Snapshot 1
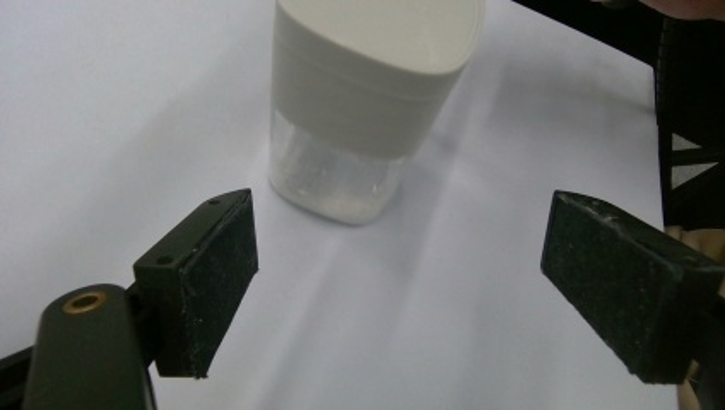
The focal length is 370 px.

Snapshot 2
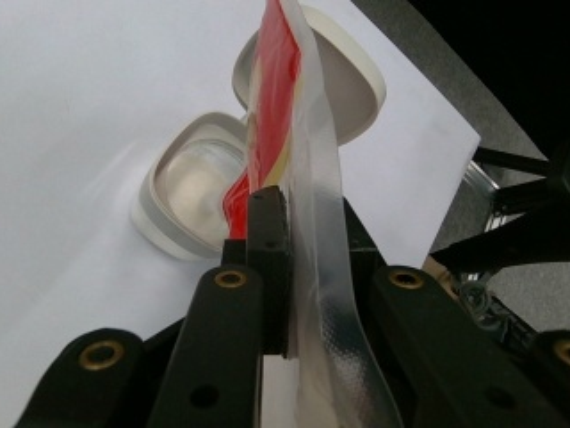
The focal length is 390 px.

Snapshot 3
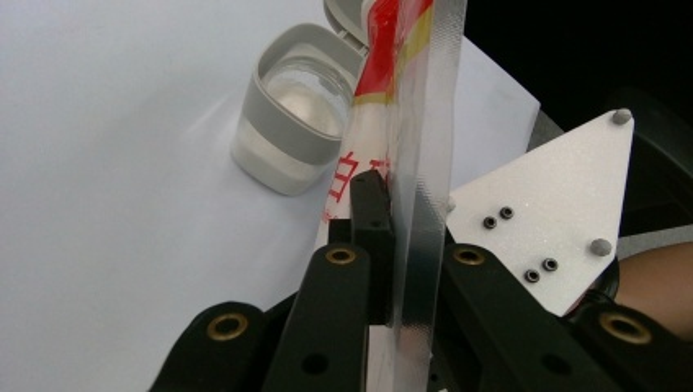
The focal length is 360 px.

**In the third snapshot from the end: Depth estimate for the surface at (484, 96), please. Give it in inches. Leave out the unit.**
11.8

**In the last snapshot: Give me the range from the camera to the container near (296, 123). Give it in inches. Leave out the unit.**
7.9

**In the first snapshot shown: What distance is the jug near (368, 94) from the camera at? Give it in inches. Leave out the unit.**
5.1

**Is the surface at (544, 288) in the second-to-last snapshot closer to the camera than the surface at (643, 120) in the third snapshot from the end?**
no

